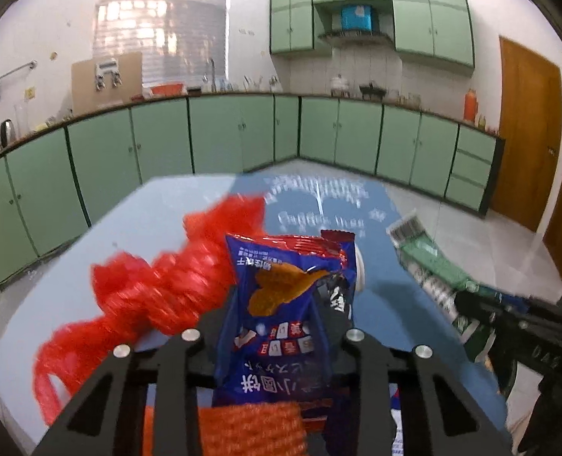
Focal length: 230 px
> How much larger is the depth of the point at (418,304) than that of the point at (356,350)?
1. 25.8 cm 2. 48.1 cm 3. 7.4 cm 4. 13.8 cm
4.
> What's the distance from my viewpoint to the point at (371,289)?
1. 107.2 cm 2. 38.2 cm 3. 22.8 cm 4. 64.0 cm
3.
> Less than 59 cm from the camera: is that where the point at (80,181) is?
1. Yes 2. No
2.
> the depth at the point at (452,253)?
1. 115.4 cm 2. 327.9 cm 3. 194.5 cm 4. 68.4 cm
1.
